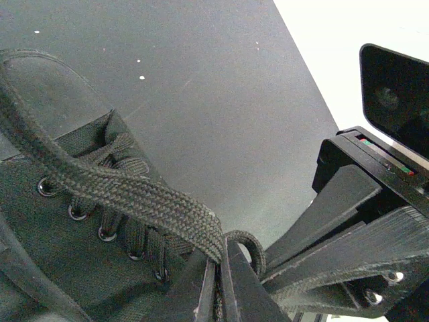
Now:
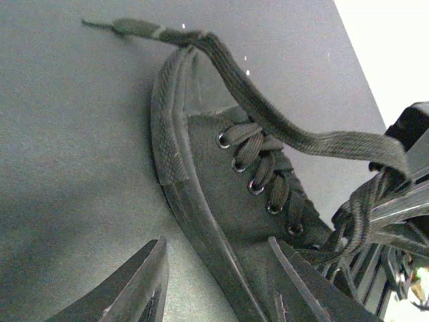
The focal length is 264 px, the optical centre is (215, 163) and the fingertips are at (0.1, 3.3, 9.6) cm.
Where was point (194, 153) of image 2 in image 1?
[6, 214]
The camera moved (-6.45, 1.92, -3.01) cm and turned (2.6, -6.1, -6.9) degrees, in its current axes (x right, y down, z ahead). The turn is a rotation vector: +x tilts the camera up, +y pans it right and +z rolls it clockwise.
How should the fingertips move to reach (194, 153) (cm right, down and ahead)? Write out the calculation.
In image 1: (6, 214)
Lens distortion: small
Without the rotation = (6, 214) rotated by (-2.6, 6.1, 6.9) degrees = (42, 200)
Parallax in x = 42 - 194 = -152 px
Pixels from centre = 42 - 215 = -173 px
Depth = (focal length * move right - pixels from centre * move ahead) / parallax = (264 * (-6.45) - (-173) * (-3.01)) / (-152) = (-1702.8 - 520.73) / (-152) = -2223.53 / (-152) = 14.6 cm
Right of the camera = (x - centre x) * depth / focal length = (194 - 215) * 14.6 / 264 = -1.2 cm
Down from the camera = (y - centre y) * depth / focal length = (153 - 163) * 14.6 / 264 = -0.6 cm
Offset = (right, down, depth) - fingertips = (-1.2, -0.6, 14.6) - (0.1, 3.3, 9.6) = (-1.3, -3.9, 5.0) cm
Is that point where the fingertips would close? no
